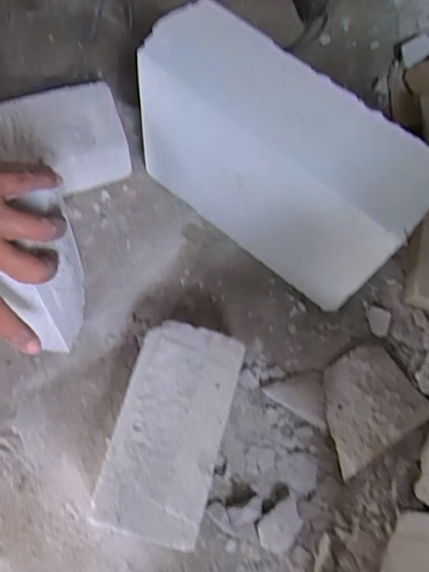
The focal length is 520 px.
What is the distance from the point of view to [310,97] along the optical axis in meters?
0.470

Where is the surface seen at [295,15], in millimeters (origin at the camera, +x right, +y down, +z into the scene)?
(116, -387, 746)

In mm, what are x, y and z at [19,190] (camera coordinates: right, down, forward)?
(-150, -74, 397)

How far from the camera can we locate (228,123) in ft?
1.564

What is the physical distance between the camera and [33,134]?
0.584 m

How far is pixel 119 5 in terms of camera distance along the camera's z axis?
28.48 inches

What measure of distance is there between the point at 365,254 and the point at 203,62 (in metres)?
0.227

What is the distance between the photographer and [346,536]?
535 millimetres

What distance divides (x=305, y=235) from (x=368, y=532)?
30.5 cm

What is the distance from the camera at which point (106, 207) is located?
639 mm

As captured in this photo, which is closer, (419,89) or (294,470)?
(294,470)

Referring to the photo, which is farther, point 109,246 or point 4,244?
point 109,246

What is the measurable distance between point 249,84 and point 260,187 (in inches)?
3.79

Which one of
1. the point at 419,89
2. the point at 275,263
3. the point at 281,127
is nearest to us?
the point at 281,127

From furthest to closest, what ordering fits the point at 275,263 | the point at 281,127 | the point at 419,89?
the point at 419,89 > the point at 275,263 > the point at 281,127

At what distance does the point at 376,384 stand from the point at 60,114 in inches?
18.32

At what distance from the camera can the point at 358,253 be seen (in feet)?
1.602

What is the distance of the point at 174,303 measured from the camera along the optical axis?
60.9 cm

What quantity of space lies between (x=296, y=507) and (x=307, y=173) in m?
0.332

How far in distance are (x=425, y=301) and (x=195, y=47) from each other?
1.222ft

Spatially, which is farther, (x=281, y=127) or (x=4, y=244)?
(x=281, y=127)

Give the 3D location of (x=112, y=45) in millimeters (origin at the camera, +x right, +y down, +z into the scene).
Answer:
(-140, -331, 711)

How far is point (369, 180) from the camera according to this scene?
1.529 ft
